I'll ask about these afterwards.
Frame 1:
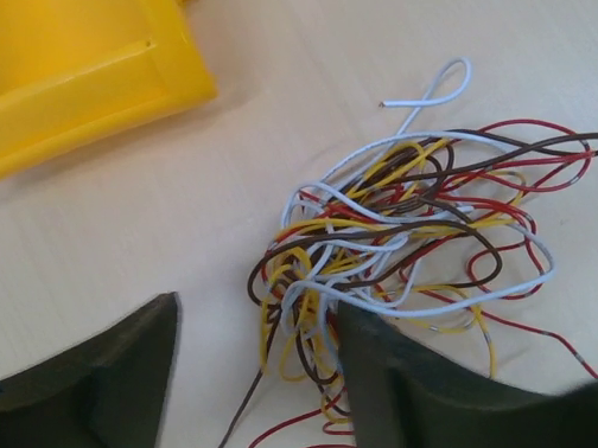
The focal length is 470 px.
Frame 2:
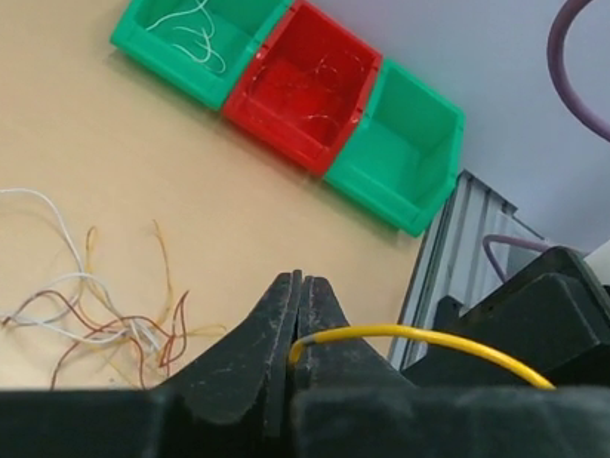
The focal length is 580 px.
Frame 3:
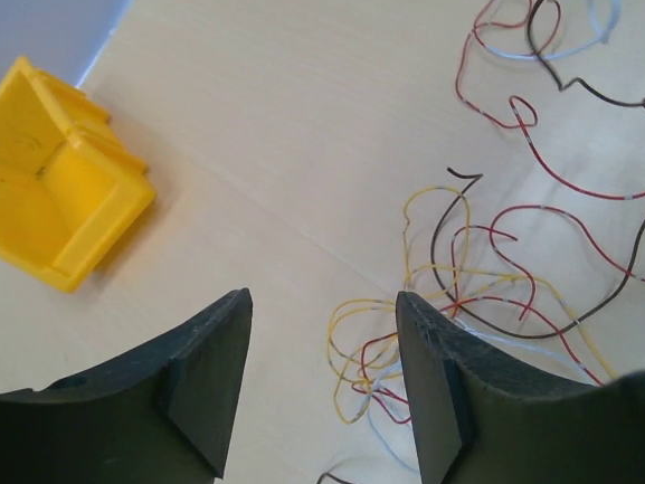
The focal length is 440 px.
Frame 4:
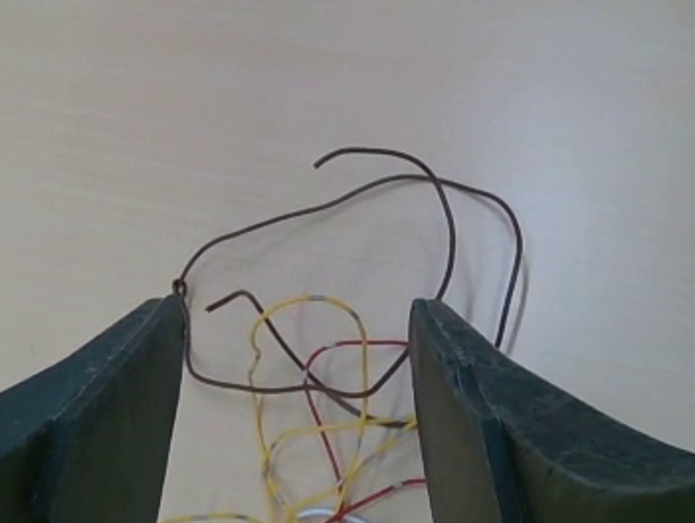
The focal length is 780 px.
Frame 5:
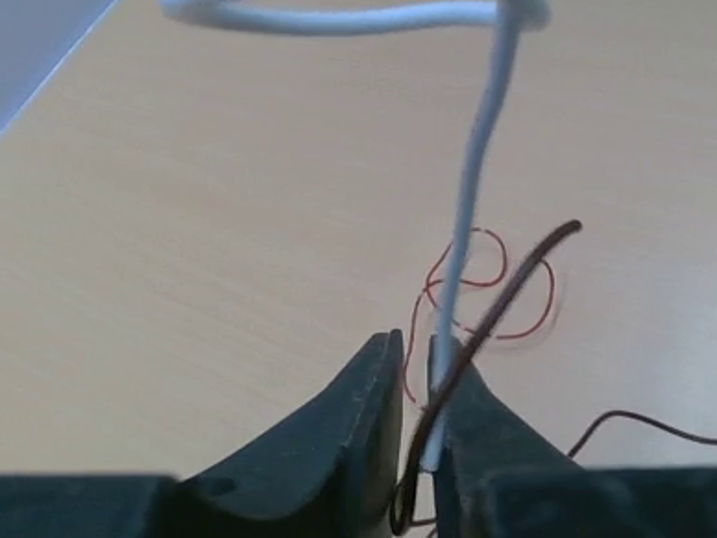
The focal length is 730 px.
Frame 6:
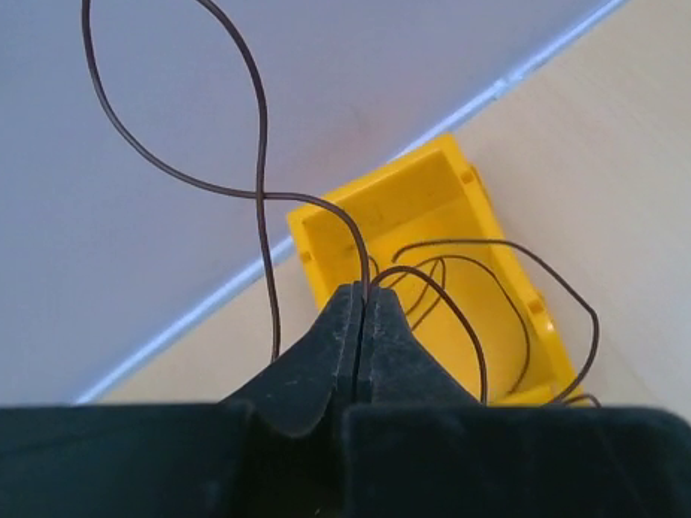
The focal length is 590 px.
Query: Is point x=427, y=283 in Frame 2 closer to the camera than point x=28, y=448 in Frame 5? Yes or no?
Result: No
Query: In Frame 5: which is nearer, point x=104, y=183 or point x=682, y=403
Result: Point x=682, y=403
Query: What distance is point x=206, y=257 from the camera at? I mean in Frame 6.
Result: Approximately 0.420 meters
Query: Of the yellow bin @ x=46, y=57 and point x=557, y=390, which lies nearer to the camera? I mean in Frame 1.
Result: Point x=557, y=390
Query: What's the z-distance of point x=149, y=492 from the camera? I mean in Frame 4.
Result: Approximately 0.120 meters
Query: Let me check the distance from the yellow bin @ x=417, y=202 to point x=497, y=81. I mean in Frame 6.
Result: Approximately 0.123 meters
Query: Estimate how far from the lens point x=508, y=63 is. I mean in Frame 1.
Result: Approximately 0.182 meters
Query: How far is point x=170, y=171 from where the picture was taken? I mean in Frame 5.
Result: Approximately 0.448 meters
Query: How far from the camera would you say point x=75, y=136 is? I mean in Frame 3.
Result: Approximately 0.344 meters
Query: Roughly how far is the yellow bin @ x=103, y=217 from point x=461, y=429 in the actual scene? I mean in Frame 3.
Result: Approximately 0.364 meters
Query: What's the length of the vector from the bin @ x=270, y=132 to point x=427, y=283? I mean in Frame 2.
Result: Approximately 0.230 meters
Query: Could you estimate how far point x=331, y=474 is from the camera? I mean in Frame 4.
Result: Approximately 0.267 meters
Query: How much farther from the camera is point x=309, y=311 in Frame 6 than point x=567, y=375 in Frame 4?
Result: 0.179 meters
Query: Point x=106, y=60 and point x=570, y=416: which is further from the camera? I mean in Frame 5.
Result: Point x=106, y=60
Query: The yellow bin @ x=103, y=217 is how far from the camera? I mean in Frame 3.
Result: Approximately 0.368 meters
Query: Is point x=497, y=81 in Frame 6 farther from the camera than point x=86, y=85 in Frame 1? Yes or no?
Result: Yes
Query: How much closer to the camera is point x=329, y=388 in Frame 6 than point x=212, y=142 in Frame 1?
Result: 0.118 meters
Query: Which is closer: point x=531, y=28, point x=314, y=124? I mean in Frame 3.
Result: Point x=531, y=28
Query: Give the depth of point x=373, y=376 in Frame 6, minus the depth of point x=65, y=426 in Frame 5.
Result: -0.287 meters
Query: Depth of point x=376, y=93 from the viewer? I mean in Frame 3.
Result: Approximately 0.326 meters
